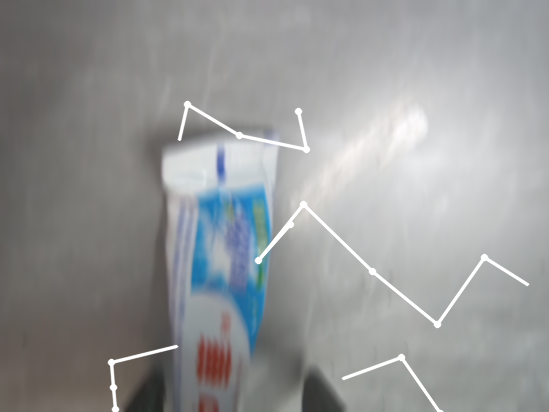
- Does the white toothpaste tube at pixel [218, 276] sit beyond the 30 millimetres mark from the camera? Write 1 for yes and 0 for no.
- 1
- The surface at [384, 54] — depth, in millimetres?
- 76 millimetres.
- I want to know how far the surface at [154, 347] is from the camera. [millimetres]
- 87 millimetres.
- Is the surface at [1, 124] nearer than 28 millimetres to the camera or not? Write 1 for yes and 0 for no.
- 0
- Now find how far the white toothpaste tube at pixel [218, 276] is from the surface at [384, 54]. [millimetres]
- 62 millimetres.
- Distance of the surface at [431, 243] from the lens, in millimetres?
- 96 millimetres.
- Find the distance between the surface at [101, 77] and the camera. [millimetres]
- 64 millimetres.
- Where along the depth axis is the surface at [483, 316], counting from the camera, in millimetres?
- 109 millimetres.
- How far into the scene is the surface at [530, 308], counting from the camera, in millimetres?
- 112 millimetres.
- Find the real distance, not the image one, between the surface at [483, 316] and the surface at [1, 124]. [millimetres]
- 145 millimetres.
